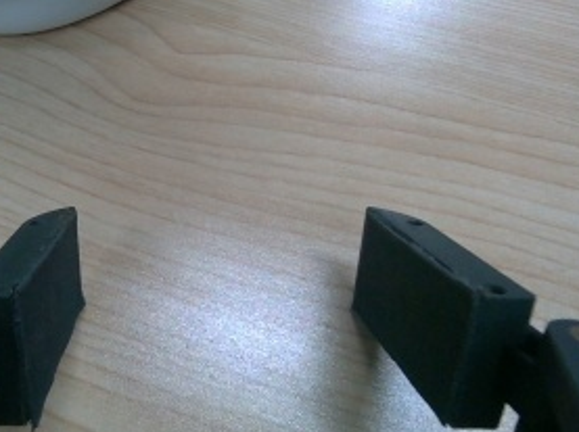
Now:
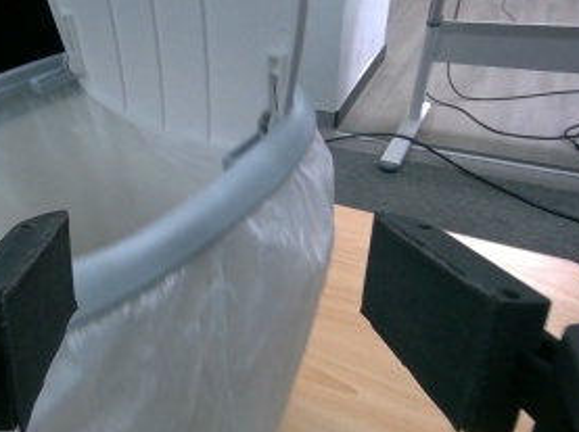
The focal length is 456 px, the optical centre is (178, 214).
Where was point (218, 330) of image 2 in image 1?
out of view
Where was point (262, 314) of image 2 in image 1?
out of view
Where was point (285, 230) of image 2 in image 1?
out of view
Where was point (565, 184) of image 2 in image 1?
out of view
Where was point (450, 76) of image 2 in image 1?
out of view
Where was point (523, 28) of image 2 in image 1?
out of view
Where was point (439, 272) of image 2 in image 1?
on the gripper
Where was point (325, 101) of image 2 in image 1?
out of view
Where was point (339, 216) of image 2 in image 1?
out of view
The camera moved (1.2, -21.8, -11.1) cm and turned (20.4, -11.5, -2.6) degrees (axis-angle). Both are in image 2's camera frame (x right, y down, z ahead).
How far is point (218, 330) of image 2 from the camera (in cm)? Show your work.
Same point in image 1: out of view, so can't triangulate
Depth ≈ 14.8 cm
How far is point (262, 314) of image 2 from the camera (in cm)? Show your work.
Same point in image 1: out of view, so can't triangulate
Depth ≈ 15.5 cm
